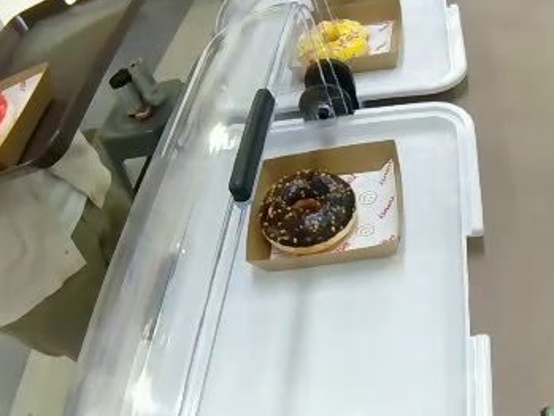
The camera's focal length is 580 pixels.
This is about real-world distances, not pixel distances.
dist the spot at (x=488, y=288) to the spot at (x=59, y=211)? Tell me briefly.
Best guess: 60.6 cm.

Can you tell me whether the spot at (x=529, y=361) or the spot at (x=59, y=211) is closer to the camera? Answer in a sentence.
The spot at (x=529, y=361) is the nearer one.

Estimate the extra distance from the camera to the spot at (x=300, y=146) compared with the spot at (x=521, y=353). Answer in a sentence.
I'd say 20.2 cm.

